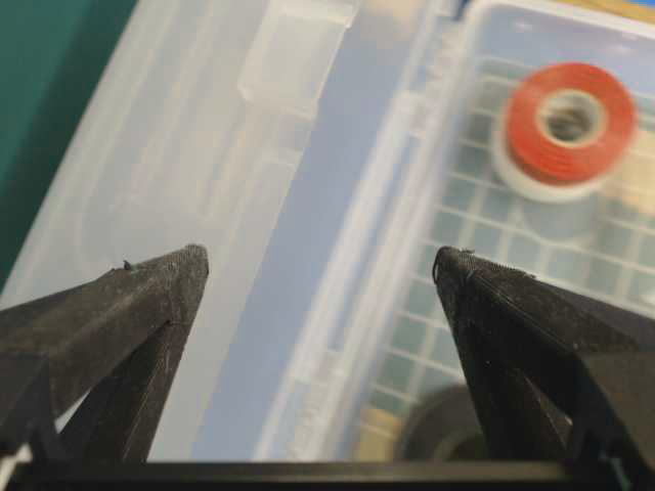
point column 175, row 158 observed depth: 36 cm
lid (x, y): column 204, row 153
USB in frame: Nope
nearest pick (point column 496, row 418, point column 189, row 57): Point column 496, row 418
